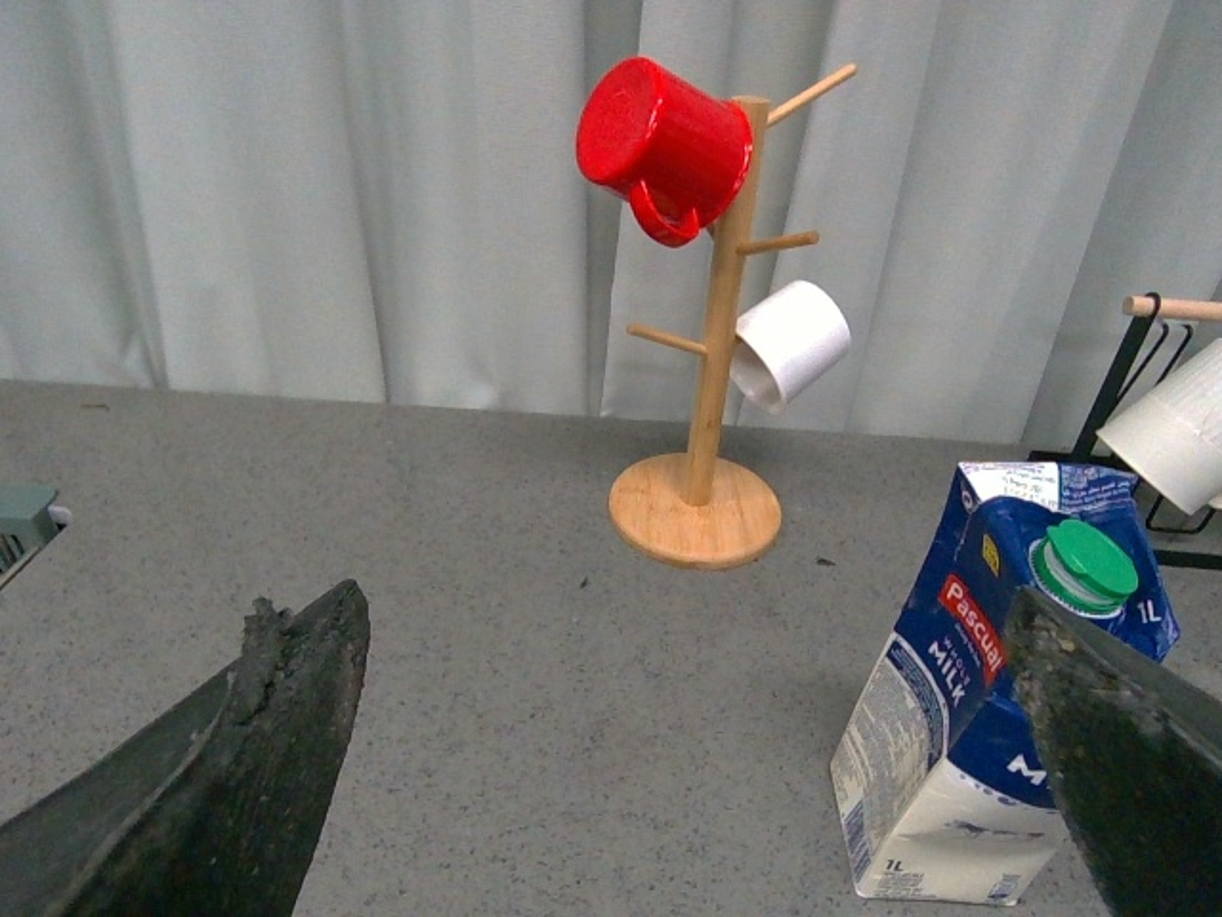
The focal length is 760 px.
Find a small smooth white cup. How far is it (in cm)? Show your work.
Position in the image: (793, 344)
Edges: (734, 384), (834, 301)
Apparent span = sqrt((834 - 734)^2 + (384 - 301)^2) = 130 px
Actual span ≈ 8.9 cm
Depth = focal length * actual span / apparent span = 760 * 8.9 / 130 = 52.0 cm
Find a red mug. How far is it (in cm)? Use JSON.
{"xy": [659, 125], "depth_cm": 37.0}
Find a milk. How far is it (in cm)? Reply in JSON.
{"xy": [993, 717], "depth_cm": 26.5}
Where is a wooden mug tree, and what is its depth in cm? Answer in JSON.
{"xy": [705, 383], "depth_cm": 51.2}
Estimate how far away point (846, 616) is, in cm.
50.1
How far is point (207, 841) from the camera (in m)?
0.066
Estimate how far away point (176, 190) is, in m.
0.597
